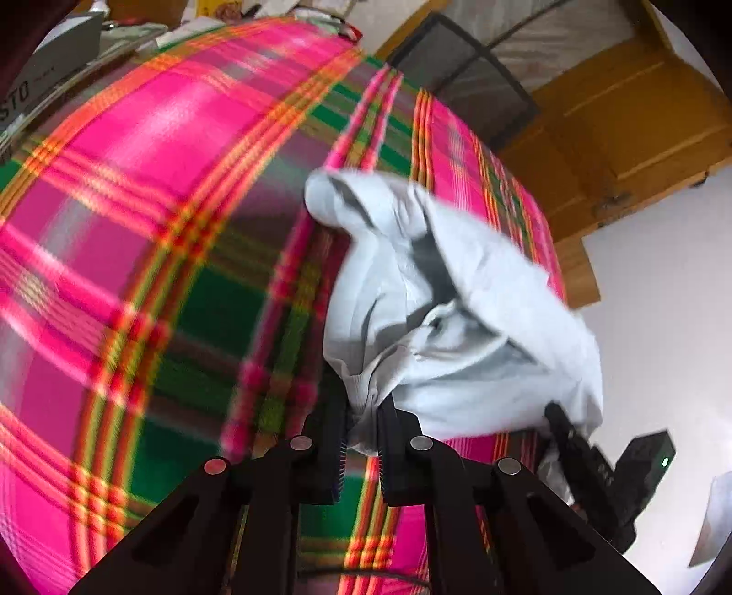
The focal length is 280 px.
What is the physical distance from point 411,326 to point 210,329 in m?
0.106

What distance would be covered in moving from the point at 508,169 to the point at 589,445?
136.7 centimetres

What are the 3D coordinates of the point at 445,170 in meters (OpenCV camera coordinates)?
(0.098, -0.176, 0.304)

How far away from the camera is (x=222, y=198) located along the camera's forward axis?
137 mm

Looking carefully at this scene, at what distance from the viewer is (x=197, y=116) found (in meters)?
0.137

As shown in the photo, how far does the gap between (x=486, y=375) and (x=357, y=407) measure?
0.356 ft

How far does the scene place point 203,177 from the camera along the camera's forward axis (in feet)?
0.435

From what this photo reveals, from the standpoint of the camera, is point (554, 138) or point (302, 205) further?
point (554, 138)

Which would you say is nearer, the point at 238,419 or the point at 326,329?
the point at 238,419

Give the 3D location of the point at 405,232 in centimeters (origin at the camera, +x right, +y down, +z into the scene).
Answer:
(2.3, -4.8, 15.8)

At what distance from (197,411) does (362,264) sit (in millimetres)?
107

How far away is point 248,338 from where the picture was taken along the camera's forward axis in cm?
12.7

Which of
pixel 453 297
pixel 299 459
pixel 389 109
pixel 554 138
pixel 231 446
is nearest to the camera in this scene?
pixel 299 459

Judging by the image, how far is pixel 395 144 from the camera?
261mm

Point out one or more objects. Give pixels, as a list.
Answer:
- black mesh-backed chair (462,78)
- wooden door (636,124)

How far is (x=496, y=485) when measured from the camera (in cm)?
6.0

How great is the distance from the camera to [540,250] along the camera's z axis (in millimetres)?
447

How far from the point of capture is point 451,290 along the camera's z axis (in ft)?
0.550
